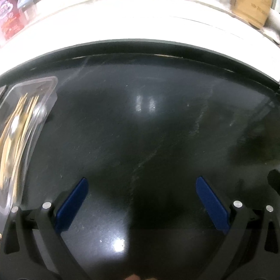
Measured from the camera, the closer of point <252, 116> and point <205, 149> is point <205, 149>.
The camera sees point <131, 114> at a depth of 21.2 cm.
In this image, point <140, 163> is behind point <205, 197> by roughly 8.8 cm.
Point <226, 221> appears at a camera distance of 5.6 cm.
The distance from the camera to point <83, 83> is 24.8 cm.
